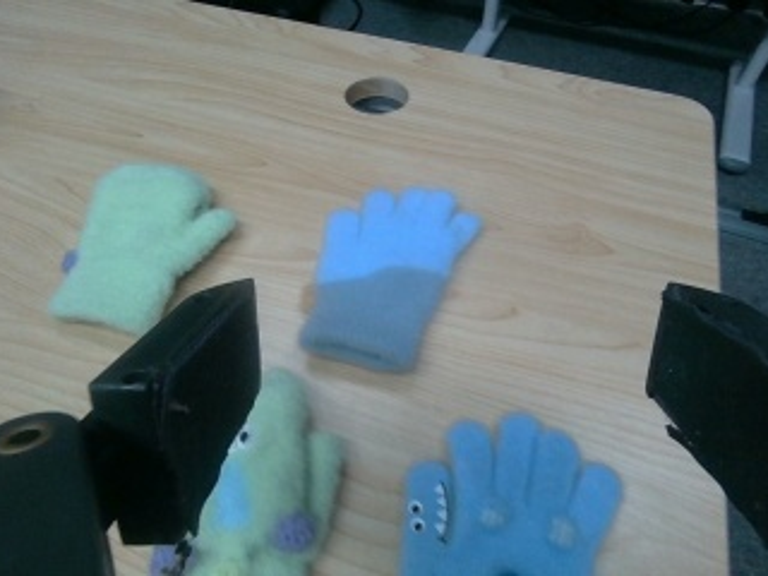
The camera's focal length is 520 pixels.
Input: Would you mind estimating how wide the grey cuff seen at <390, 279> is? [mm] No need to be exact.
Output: 58 millimetres
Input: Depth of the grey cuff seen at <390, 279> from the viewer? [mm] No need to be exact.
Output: 280 millimetres
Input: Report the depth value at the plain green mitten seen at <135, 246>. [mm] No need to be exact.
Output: 281 millimetres
